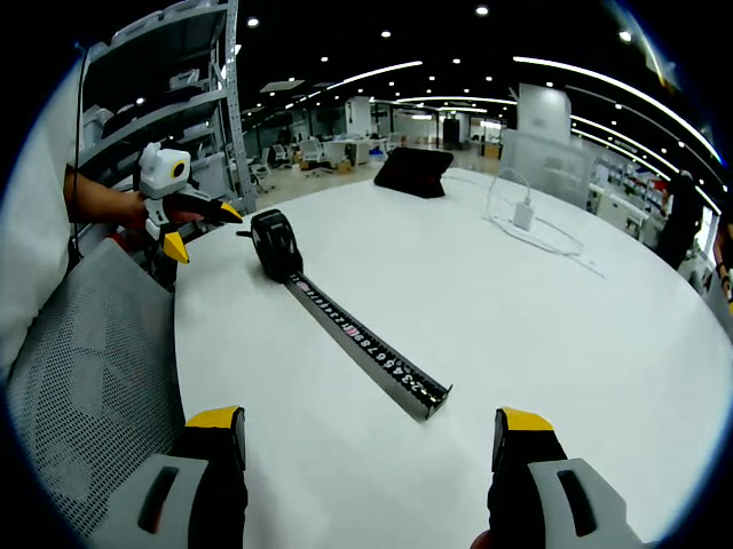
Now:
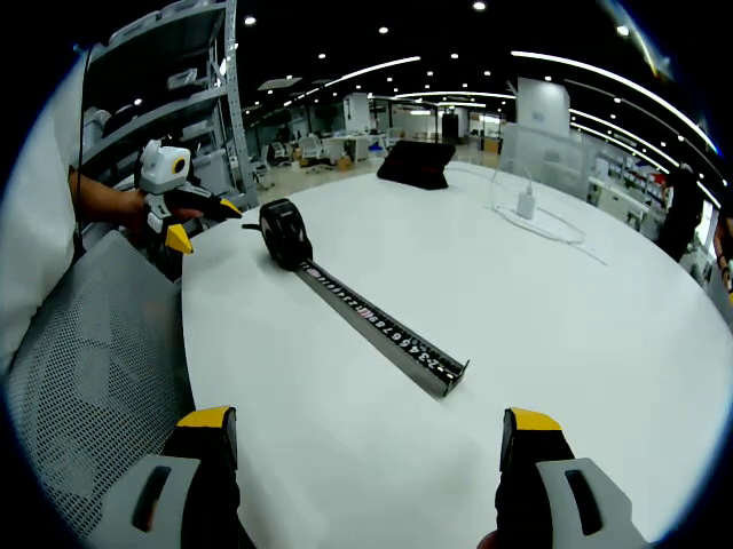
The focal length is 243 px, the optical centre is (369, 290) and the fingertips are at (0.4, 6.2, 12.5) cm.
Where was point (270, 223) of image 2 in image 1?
[261, 235]
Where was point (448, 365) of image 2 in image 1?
[432, 388]
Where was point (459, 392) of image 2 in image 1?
[442, 415]
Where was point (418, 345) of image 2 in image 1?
[402, 367]
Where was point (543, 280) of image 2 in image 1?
[537, 296]
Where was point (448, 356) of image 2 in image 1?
[432, 379]
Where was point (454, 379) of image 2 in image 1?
[436, 403]
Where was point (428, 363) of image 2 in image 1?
[412, 385]
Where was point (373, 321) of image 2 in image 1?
[359, 340]
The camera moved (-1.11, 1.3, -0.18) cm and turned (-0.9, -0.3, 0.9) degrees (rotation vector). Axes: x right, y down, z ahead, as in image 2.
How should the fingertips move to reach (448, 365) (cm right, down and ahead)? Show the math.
In image 1: (432, 388)
Lens distortion: too large to triangulate
Estimated depth: about 16.6 cm
Right of the camera: about 5.8 cm
Down from the camera: about 5.6 cm
Offset = (right, down, depth) - fingertips = (5.8, 5.6, 16.6) - (0.4, 6.2, 12.5) = (5.4, -0.6, 4.1) cm
Between the fingers? no
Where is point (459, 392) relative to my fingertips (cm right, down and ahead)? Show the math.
In image 1: (442, 415)
Lens distortion: too large to triangulate
Estimated depth: about 16.3 cm
Right of the camera: about 6.8 cm
Down from the camera: about 7.8 cm
Offset = (right, down, depth) - fingertips = (6.8, 7.8, 16.3) - (0.4, 6.2, 12.5) = (6.4, 1.6, 3.8) cm
Between the fingers? no
